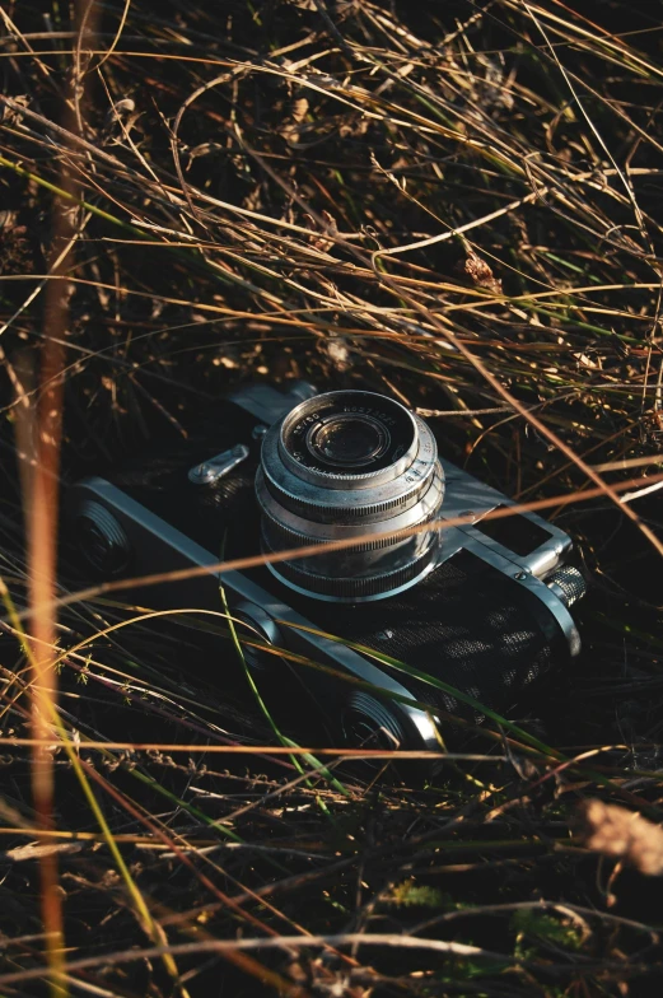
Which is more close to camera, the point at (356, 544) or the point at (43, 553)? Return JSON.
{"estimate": "point at (356, 544)"}

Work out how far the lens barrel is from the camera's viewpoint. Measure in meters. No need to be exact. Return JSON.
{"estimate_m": 0.38}

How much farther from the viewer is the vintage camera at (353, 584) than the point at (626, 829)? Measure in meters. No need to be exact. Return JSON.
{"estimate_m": 0.08}

